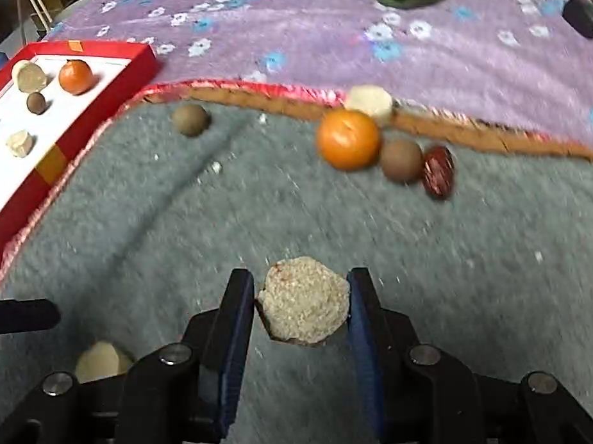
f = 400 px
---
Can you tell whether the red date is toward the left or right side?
right
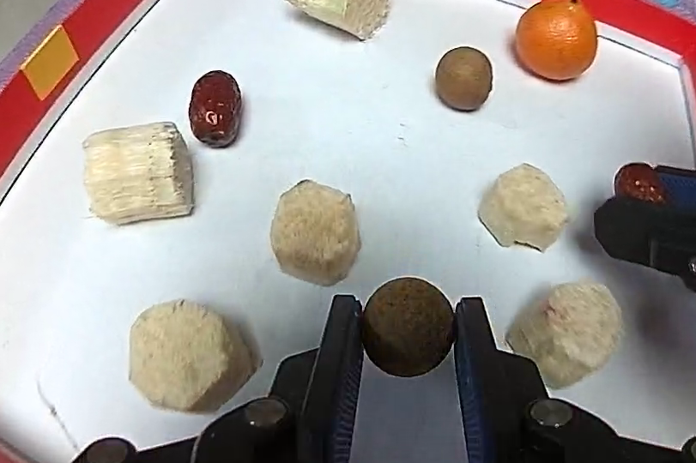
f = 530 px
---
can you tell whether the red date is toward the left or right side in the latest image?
left
